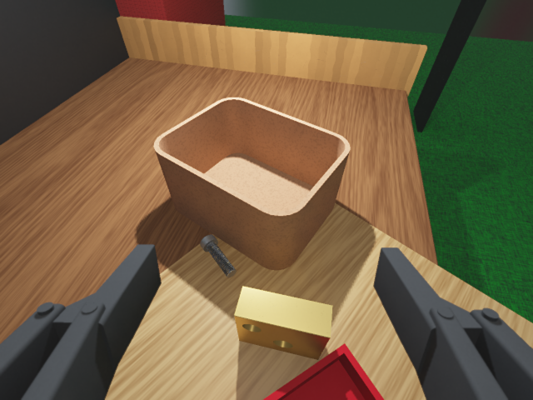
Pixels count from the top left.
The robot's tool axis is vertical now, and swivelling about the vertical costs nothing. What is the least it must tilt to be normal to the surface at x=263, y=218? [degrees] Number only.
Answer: 90
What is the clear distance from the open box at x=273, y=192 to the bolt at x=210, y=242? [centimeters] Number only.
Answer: 0.8
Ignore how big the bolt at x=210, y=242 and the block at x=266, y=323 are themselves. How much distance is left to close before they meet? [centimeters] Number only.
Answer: 5.4
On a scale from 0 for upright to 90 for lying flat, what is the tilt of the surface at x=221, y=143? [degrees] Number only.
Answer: 0
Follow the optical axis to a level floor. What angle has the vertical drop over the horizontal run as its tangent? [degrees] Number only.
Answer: 47
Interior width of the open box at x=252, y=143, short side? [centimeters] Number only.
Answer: 17.9
